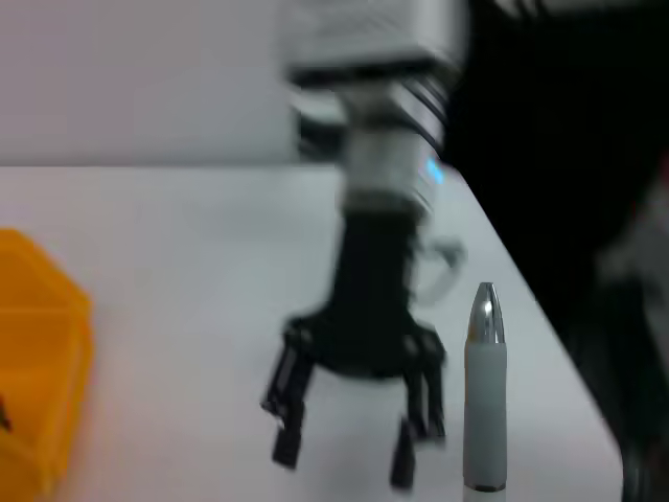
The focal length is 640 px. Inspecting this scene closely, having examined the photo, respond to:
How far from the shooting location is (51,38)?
62.4cm

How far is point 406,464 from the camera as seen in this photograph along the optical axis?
347 millimetres

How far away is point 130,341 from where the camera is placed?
499 millimetres

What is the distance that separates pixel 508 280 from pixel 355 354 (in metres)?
0.298

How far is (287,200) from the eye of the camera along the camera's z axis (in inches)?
26.11

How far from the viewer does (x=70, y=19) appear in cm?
61.7

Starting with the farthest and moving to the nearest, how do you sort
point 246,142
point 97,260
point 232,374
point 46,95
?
point 246,142 → point 46,95 → point 97,260 → point 232,374

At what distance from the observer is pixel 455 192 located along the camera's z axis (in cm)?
69.3

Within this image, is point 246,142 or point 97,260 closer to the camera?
point 97,260

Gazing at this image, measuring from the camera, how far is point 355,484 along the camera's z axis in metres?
0.417

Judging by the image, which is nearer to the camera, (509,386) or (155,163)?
(509,386)

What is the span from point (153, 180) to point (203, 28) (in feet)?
0.538

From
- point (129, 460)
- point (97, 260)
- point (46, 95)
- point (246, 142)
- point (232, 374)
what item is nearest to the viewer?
point (129, 460)

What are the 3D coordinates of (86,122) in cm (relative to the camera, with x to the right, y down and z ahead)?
(-25.7, -14.0, 68.5)

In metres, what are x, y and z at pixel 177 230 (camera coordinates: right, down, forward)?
(-0.144, -0.022, 0.613)

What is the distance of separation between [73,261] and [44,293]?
0.146 metres

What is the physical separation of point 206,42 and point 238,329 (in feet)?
1.053

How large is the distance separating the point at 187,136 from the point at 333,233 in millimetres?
221

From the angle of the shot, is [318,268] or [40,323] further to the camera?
[318,268]

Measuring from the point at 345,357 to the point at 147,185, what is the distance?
1.343 ft

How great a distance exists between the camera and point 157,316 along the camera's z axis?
522mm

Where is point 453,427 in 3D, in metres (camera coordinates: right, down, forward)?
(0.090, 0.124, 0.457)

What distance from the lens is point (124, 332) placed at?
1.662 feet
